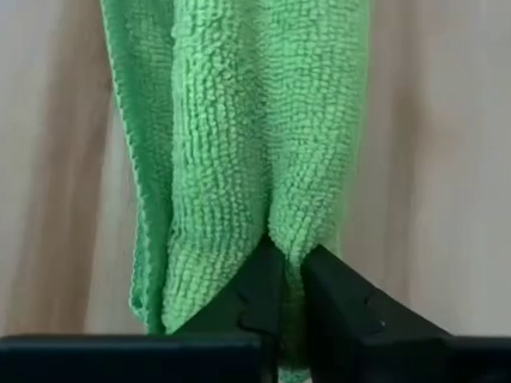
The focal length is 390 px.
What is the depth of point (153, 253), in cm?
10.4
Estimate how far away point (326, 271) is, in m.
0.083
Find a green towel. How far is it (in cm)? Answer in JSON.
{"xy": [239, 44], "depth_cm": 10.0}
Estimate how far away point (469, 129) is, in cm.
12.3
